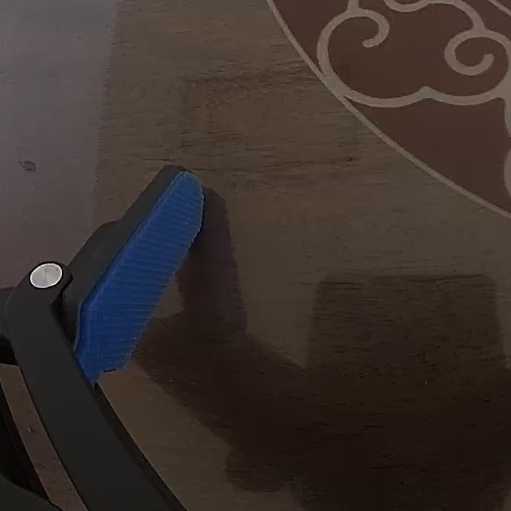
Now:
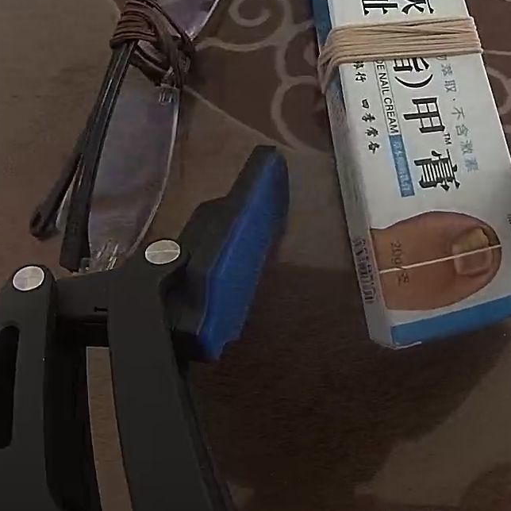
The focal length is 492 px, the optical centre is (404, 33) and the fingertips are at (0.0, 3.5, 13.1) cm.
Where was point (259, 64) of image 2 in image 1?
[485, 121]
